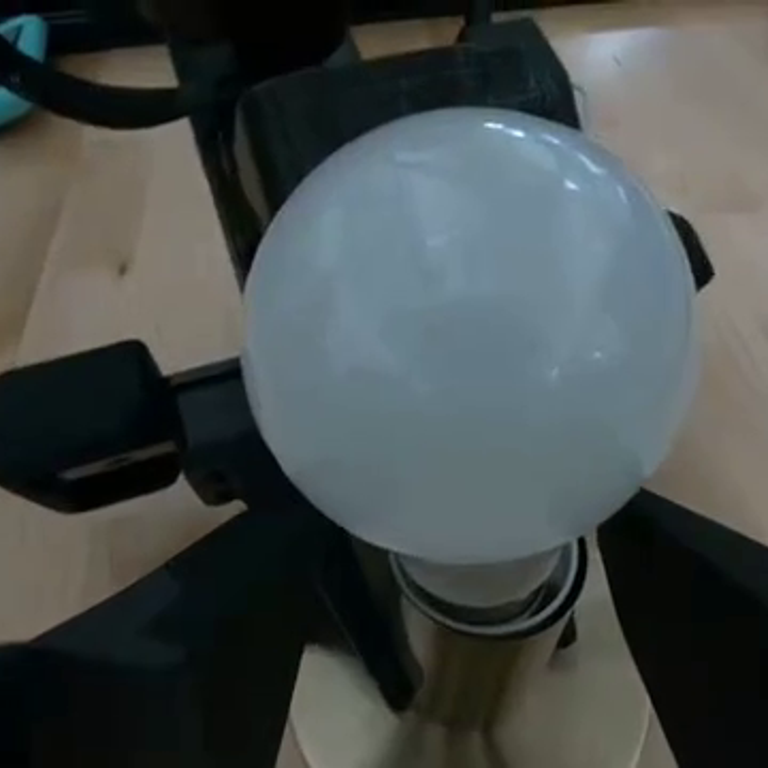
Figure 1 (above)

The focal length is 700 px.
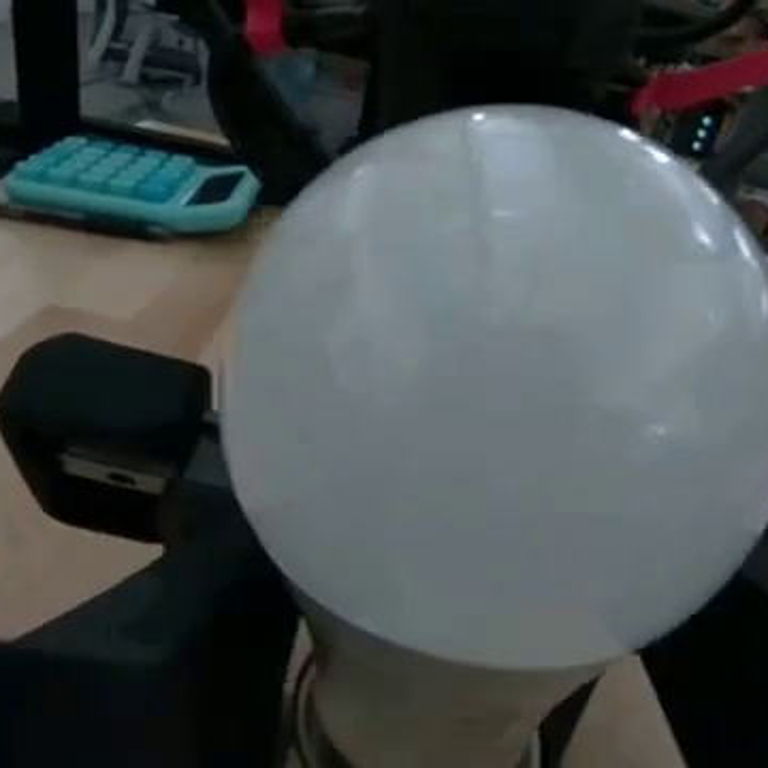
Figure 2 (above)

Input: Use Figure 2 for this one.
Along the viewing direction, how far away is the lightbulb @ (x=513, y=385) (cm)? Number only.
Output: 5.6
